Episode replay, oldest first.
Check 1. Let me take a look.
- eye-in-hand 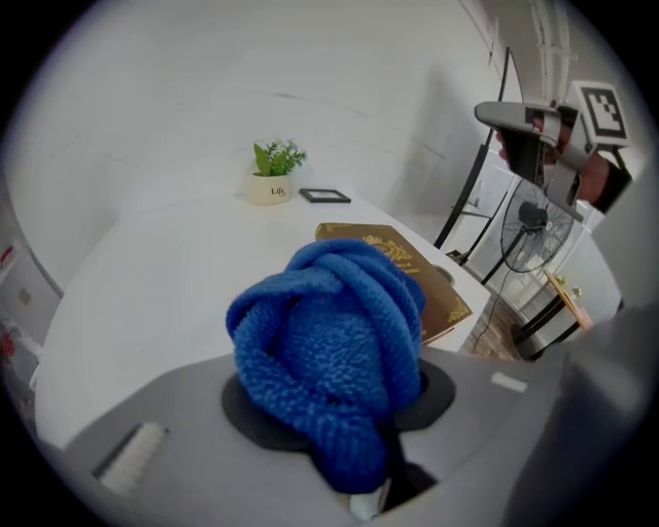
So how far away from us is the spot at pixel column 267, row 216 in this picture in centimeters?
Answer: 36 centimeters
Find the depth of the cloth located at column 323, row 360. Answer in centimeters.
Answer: 6 centimeters
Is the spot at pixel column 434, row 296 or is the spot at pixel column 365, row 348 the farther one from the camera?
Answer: The spot at pixel column 434, row 296
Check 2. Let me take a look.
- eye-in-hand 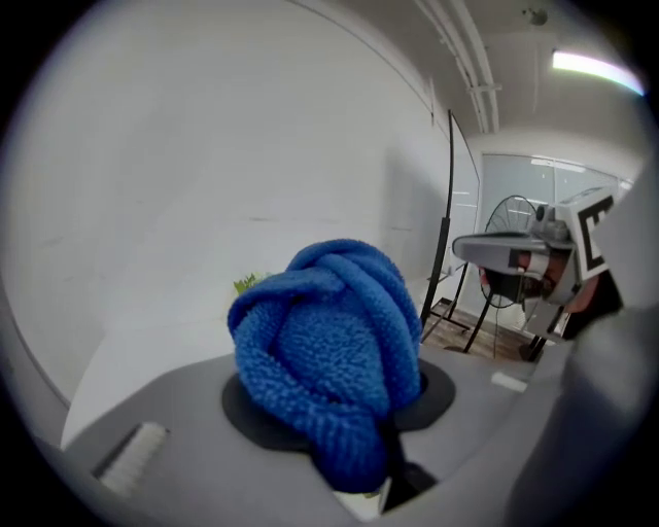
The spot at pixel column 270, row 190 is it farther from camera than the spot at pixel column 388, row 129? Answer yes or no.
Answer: No
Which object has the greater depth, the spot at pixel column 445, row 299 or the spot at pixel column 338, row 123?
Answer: The spot at pixel column 445, row 299
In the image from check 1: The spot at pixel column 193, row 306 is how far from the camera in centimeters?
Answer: 15 centimeters
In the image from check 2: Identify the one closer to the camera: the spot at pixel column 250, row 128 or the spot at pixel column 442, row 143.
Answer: The spot at pixel column 250, row 128
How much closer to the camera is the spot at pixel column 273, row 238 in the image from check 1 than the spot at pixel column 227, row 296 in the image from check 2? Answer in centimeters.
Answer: 14 centimeters
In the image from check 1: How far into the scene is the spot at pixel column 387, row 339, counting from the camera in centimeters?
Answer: 6 centimeters
